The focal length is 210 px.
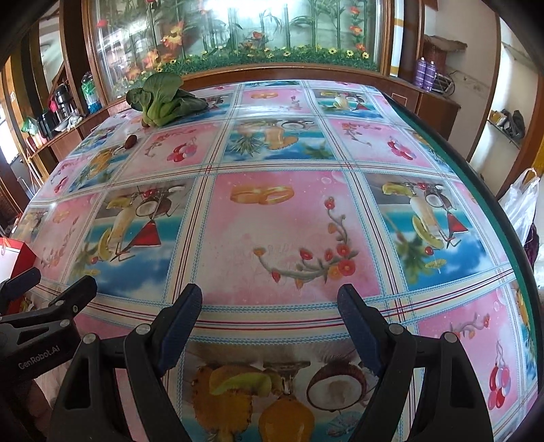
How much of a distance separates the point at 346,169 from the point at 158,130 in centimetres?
31.7

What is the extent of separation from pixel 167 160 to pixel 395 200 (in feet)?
0.851

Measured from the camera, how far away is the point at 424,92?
780 mm

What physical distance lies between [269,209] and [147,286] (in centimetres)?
11.0

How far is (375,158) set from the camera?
0.214 m

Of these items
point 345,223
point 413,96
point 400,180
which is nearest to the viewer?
point 345,223

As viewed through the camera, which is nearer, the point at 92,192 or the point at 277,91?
the point at 92,192

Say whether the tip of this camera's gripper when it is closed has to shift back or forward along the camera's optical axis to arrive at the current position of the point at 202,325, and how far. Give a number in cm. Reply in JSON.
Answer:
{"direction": "back", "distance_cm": 1.8}

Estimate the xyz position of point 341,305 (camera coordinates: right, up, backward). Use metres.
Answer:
(0.040, -0.042, -0.106)

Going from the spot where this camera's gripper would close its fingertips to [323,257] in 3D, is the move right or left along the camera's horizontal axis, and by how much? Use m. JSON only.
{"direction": "right", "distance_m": 0.035}

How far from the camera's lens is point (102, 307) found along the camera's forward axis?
0.114 m

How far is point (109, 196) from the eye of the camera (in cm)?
19.5

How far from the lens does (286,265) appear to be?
13.5 centimetres

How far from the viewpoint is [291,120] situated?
28.1cm

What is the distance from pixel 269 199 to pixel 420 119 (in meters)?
0.390

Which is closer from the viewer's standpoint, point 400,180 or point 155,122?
point 400,180

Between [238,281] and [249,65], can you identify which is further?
[249,65]

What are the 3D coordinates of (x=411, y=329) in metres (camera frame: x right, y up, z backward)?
(0.091, -0.063, -0.100)

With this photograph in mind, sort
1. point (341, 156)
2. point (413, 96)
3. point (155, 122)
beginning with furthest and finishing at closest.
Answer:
point (413, 96)
point (155, 122)
point (341, 156)

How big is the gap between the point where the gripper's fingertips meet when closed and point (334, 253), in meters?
0.049

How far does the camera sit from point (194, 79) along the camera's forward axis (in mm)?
888

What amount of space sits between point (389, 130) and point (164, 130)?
1.238 feet

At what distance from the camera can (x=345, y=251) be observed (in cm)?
14.0

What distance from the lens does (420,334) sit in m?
0.097

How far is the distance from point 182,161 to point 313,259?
0.185 m

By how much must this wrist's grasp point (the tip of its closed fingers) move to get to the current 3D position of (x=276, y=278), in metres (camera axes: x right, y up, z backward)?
(0.003, 0.006, -0.001)

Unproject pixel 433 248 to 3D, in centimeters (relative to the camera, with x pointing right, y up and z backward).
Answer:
(13.6, -1.6, -13.5)
